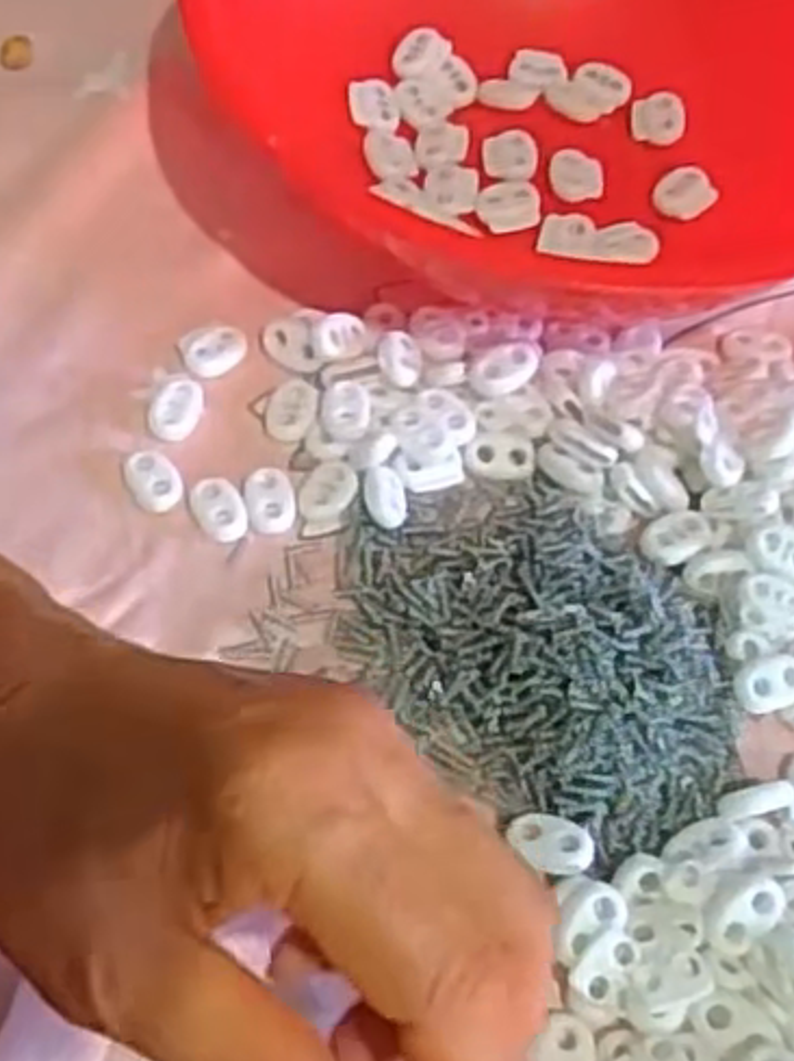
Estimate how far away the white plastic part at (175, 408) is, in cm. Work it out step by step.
Edge pixels: (175, 375), (175, 442)
True size ≈ 2.1 cm
Size in pixels = 442 - 375 = 67 px
Focal length ≈ 1280 px
Depth = focal length · true size / size in pixels = 1280 · 2.1 / 67 = 40.1 cm
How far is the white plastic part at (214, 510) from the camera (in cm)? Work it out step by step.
Edge pixels: (219, 478), (219, 542)
True size ≈ 1.9 cm
Size in pixels = 542 - 478 = 64 px
Depth = focal length · true size / size in pixels = 1280 · 1.9 / 64 = 38.0 cm
